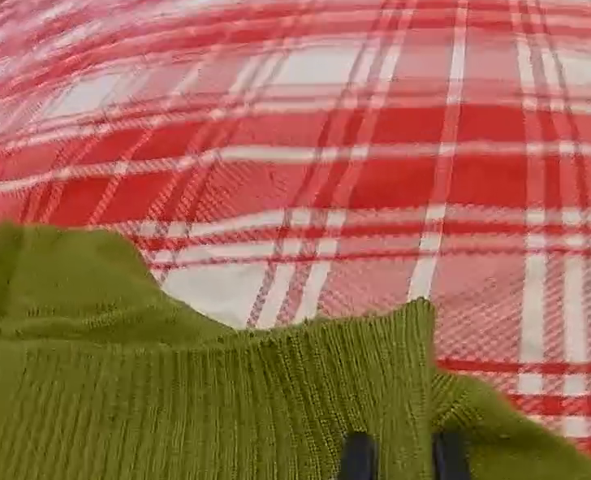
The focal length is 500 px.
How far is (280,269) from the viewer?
17.3 centimetres

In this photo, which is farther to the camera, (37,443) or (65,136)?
(65,136)

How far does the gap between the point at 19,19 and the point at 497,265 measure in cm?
85.2

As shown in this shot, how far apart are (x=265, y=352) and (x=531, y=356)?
0.248 ft

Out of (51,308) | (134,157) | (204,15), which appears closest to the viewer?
(51,308)

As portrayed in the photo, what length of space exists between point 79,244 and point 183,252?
4.2cm

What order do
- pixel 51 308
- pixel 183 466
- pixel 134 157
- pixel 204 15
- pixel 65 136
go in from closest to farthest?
pixel 183 466 → pixel 51 308 → pixel 134 157 → pixel 65 136 → pixel 204 15

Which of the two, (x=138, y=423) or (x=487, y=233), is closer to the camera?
(x=138, y=423)

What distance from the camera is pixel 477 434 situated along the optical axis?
106mm

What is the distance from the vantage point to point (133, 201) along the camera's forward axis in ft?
0.718

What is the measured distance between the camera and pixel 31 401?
13.5cm

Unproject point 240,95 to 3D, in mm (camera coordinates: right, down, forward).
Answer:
(-32, -78, 265)

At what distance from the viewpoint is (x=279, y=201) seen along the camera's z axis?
0.197 meters

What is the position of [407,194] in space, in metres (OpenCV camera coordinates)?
(0.041, -0.017, 0.185)

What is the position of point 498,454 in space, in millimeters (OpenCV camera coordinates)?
(47, 50, 103)

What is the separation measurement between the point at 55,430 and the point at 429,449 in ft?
0.347

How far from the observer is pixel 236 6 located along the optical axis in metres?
0.383

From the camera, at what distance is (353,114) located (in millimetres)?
229

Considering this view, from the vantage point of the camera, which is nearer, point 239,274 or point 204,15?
point 239,274

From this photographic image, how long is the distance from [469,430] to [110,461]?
95mm

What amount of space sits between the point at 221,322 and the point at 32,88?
33.5 cm

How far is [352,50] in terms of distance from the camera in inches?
11.03

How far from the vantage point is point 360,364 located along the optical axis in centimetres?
12.5
